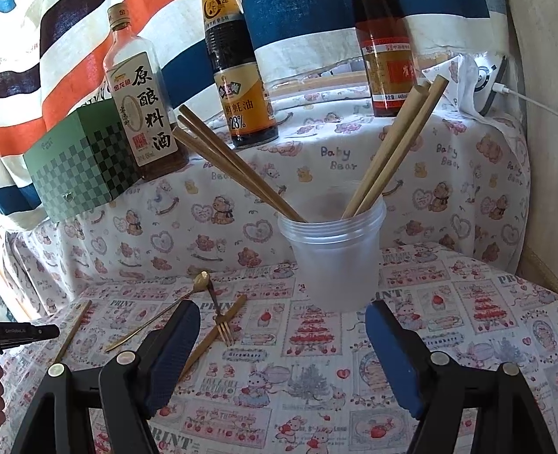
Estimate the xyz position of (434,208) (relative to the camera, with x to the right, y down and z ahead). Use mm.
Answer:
(189, -23, 286)

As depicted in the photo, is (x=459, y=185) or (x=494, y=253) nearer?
(x=459, y=185)

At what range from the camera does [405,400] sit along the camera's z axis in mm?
62

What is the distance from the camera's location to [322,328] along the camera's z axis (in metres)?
0.237

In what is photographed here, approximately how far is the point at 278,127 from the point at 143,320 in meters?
0.319

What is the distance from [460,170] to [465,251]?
10.4cm

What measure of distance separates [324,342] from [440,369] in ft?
0.567

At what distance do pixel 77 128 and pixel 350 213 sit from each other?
32.9cm

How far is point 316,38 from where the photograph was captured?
0.229m

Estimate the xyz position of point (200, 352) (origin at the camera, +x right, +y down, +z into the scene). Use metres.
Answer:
(-0.079, 0.125, 0.239)

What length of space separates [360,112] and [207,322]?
338mm

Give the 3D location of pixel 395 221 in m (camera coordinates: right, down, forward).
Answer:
(0.140, -0.007, 0.301)

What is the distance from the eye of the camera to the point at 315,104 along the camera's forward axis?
355 millimetres

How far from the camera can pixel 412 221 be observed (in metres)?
0.297

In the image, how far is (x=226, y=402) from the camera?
18.5 centimetres

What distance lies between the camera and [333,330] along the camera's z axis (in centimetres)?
23.3

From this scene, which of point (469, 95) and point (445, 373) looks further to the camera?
point (469, 95)

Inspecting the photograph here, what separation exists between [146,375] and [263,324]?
20.6 cm

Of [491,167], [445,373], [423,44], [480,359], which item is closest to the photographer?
[445,373]

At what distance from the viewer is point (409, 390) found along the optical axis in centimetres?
6.1

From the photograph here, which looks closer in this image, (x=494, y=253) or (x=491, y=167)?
(x=491, y=167)

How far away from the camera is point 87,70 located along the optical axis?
30.9 centimetres

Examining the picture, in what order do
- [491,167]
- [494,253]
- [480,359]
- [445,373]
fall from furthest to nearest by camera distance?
[494,253]
[491,167]
[480,359]
[445,373]
